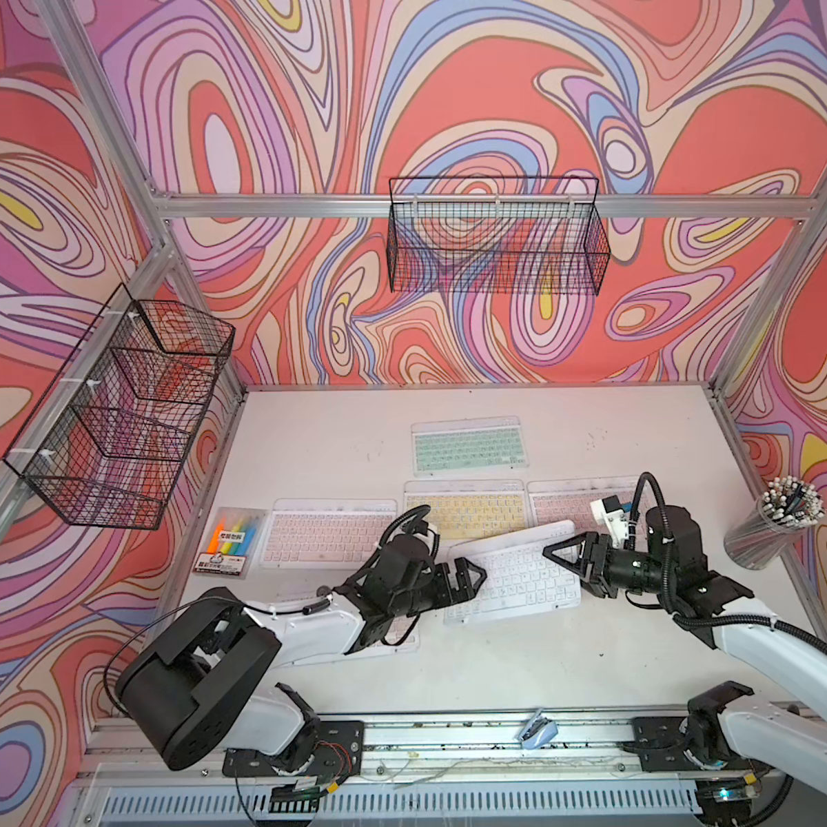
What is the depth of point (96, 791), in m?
0.723
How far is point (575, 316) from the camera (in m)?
1.125
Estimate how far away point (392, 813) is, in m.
0.705
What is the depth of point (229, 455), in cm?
110.9
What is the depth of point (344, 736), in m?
0.755
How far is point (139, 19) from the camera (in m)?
0.715
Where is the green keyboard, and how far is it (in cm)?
(451, 445), 111.7 cm
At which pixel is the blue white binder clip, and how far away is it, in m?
(542, 730), 0.751 m
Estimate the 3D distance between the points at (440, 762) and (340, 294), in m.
0.876
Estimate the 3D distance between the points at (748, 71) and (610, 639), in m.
0.929
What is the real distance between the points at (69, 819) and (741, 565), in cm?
113.5
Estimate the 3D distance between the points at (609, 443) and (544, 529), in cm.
34.9
